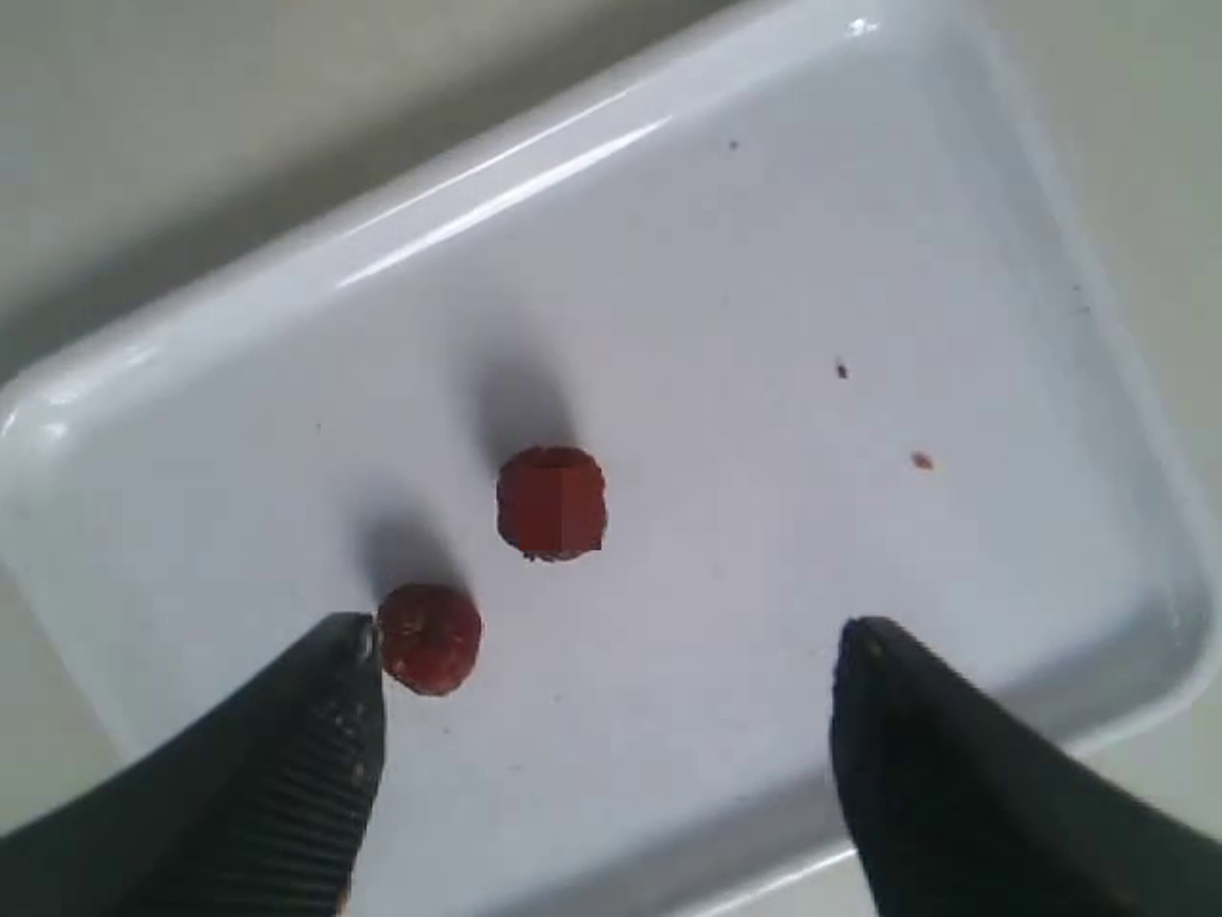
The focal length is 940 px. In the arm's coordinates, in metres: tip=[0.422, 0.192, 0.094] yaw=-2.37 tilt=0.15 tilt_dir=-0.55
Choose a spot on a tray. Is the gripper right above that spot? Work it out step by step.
Tray: at (778, 266)
Where the gripper would land: (616, 457)
Offset right in the image ~ 0.037 m
Offset up in the image ~ 0.046 m
Image right, in the arm's axes = (cos(yaw), sin(yaw)) = (cos(-2.37), sin(-2.37)) = (-0.717, -0.697)
Image up, in the arm's axes = (-sin(yaw), cos(yaw)) = (0.697, -0.717)
Move = offset right * image right + offset up * image up = 0.037 * (-0.717, -0.697) + 0.046 * (0.697, -0.717) = (0.006, -0.059) m
New position = tip + move = (0.422, 0.192) + (0.006, -0.059) = (0.428, 0.133) m
Length of the move = sqrt(0.006**2 + (-0.059)**2) = 0.059 m
Lined up (within 0.02 m)? 0.059 >= 0.02, so no
